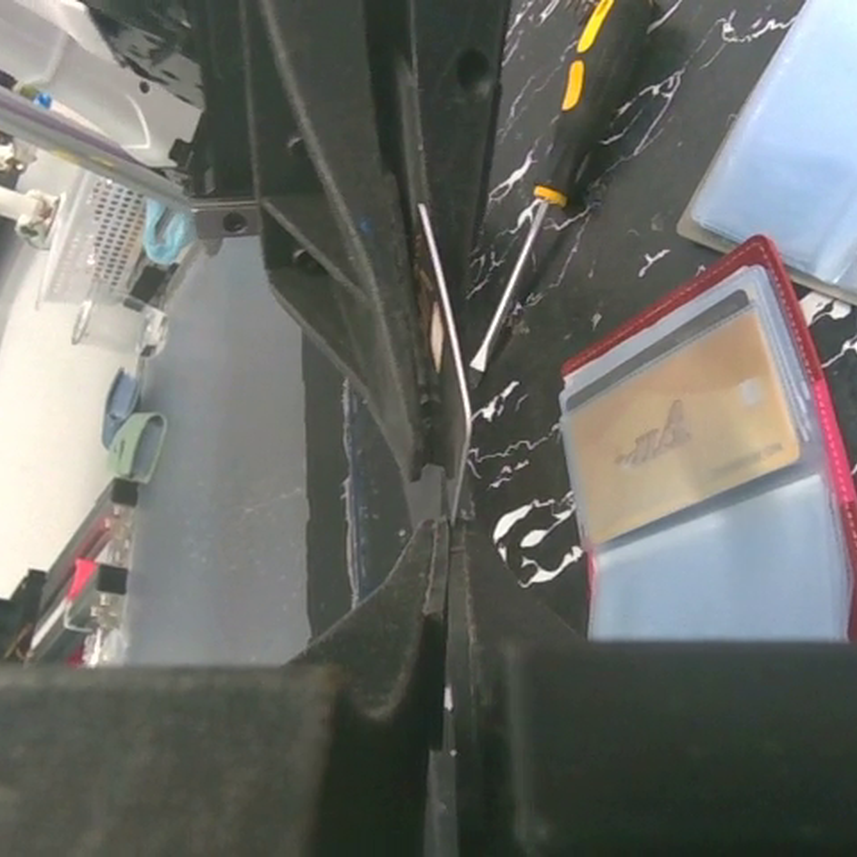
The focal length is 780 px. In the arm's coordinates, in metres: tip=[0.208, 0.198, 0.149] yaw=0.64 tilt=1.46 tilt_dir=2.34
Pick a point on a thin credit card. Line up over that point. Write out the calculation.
Thin credit card: at (684, 429)
Where the gripper would land: (764, 639)
Gap right in the image ≈ -0.012 m
Gap up in the image ≈ 0.075 m
Image right, in the arm's axes = (cos(yaw), sin(yaw)) = (cos(0.64), sin(0.64)) = (0.802, 0.597)
Image up, in the arm's axes = (-sin(yaw), cos(yaw)) = (-0.597, 0.802)
Move = gap right × image right + gap up × image up = -0.012 × (0.802, 0.597) + 0.075 × (-0.597, 0.802) = (-0.054, 0.053) m
Goal = tip + move = (0.208, 0.198) + (-0.054, 0.053) = (0.154, 0.251) m
Length of the move = √((-0.054)² + 0.053²) = 0.076 m
Already lined up (within 0.02 m)? 0.076 ≥ 0.02, so no
